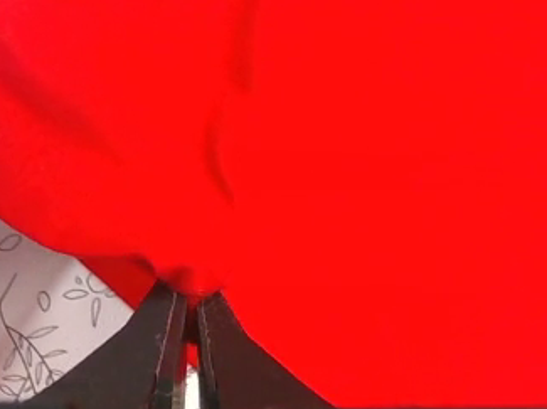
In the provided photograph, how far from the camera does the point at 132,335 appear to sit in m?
0.10

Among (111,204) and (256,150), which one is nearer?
(111,204)

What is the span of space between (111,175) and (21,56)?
0.04 m

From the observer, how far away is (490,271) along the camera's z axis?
9.90 inches

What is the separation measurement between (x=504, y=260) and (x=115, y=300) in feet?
0.47

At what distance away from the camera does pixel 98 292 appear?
19.6 centimetres

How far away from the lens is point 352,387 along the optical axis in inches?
9.26

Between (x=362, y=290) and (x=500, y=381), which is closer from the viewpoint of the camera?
(x=362, y=290)

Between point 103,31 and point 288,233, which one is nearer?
point 103,31

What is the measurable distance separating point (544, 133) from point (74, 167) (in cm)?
17.1

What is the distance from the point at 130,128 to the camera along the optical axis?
0.18m

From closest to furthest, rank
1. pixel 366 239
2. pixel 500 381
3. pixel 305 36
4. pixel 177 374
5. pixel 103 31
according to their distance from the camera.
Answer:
1. pixel 177 374
2. pixel 103 31
3. pixel 305 36
4. pixel 366 239
5. pixel 500 381

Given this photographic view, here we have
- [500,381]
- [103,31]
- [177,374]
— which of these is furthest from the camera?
[500,381]

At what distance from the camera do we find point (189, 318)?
118mm

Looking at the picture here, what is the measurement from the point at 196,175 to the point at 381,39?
0.245 ft

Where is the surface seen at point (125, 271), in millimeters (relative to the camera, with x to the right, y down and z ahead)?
(-41, 19, 181)

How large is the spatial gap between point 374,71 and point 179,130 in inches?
2.68

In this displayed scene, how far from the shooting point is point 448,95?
23.0 centimetres

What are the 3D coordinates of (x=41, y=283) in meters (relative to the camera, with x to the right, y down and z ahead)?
(-0.069, 0.023, 0.189)

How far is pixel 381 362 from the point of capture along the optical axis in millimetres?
239

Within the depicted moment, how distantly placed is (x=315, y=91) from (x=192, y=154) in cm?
4.4

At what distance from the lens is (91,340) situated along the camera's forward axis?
0.20 meters

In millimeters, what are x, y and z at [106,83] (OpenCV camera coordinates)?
(-45, -32, 174)
